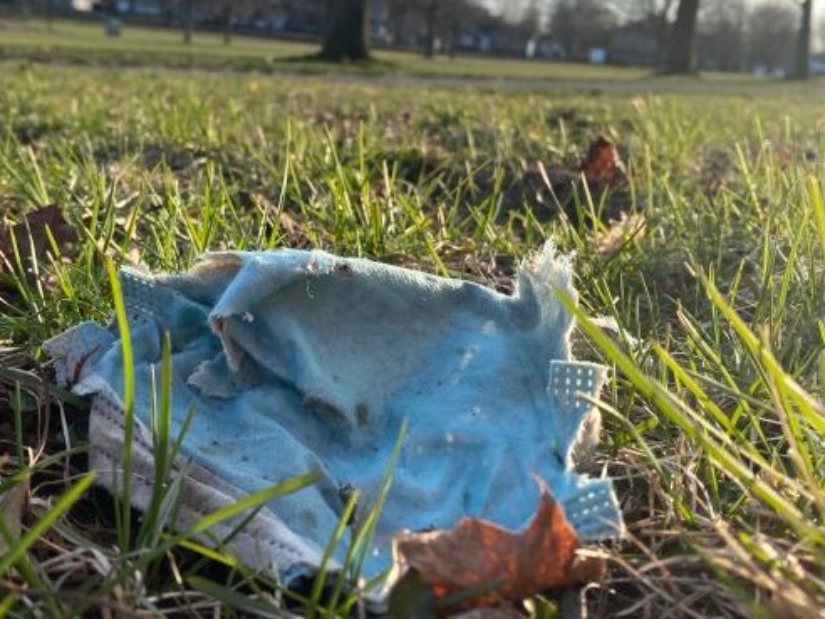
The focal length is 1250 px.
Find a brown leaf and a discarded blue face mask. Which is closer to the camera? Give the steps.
Brown leaf: pixel (502, 557), depth ≈ 30.3 cm
Discarded blue face mask: pixel (349, 396), depth ≈ 37.4 cm
Comparison: 30.3 < 37.4
Closer: brown leaf
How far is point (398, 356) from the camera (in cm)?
39.1
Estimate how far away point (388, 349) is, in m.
0.392
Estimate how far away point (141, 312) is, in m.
0.399
